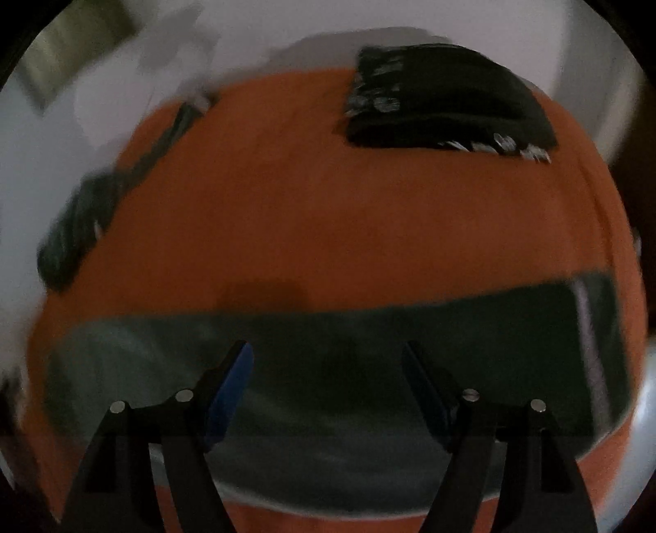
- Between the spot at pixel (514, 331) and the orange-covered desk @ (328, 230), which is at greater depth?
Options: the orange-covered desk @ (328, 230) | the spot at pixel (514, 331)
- the orange-covered desk @ (328, 230)
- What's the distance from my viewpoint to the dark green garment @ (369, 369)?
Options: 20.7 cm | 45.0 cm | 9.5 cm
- 20.7 cm
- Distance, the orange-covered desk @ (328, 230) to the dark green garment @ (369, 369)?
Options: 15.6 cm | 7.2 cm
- 15.6 cm
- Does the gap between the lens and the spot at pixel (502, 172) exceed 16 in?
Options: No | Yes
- No
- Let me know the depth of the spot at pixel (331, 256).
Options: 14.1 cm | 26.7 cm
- 26.7 cm
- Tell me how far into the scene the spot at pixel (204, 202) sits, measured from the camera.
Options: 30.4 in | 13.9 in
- 13.9 in
